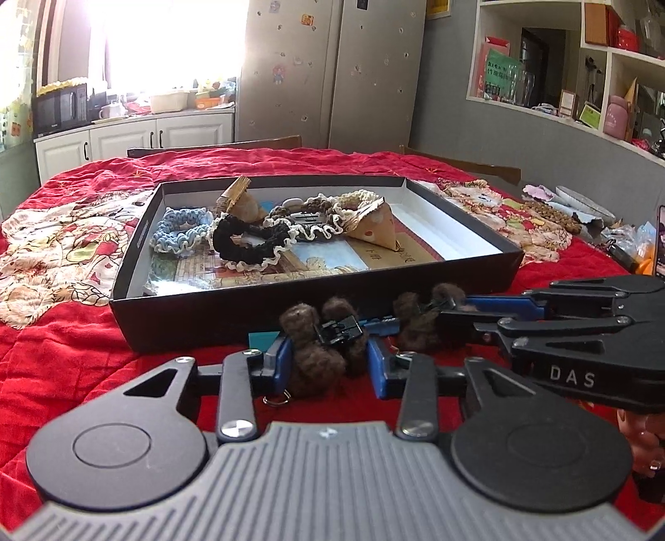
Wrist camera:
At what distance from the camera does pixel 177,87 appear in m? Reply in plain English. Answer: The depth of pixel 177,87 is 1.636 m.
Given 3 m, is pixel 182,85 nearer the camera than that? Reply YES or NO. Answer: YES
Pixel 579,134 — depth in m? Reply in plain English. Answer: The distance from the camera to pixel 579,134 is 0.717 m.
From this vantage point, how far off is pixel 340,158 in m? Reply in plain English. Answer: Pixel 340,158 has a depth from the camera of 0.614 m.
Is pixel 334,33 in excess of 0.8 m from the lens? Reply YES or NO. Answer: YES
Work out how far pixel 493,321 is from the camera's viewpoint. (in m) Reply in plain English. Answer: The estimated depth of pixel 493,321 from the camera is 0.145 m.
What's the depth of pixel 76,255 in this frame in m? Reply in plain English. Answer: The camera sees pixel 76,255 at a depth of 0.232 m.
